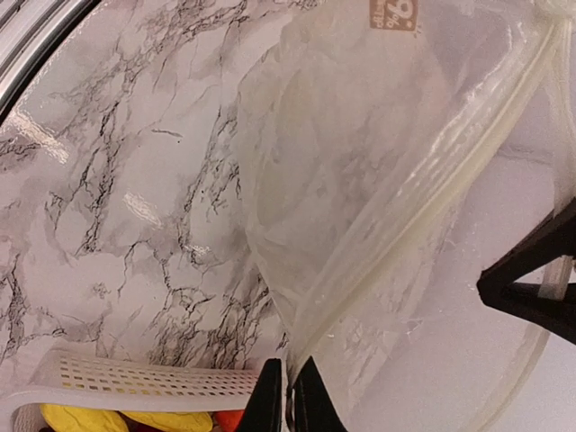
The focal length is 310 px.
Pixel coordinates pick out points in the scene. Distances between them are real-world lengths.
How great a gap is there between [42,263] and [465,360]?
0.673 meters

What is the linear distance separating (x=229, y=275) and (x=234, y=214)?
0.211 feet

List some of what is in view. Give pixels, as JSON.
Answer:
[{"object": "zipper", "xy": [405, 193]}]

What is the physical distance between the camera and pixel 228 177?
28.9 cm

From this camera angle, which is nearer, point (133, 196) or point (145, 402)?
point (145, 402)

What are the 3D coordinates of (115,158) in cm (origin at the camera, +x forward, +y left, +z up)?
(22.5, 13.4, 4.4)

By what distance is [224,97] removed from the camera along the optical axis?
0.268 m

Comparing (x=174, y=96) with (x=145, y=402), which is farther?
(x=174, y=96)

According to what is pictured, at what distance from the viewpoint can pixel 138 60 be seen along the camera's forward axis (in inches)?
8.47

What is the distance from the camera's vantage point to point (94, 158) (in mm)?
214

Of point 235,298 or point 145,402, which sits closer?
point 145,402

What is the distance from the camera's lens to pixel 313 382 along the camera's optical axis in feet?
0.247

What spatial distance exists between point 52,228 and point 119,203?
6.2 centimetres

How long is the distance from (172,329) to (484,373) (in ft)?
1.825

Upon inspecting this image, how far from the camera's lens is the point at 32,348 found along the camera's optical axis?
202 mm

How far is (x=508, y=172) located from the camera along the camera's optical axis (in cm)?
61.5

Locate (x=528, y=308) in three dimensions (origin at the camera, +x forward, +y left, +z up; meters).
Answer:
(0.110, -0.118, -0.045)

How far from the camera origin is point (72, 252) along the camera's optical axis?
0.217m
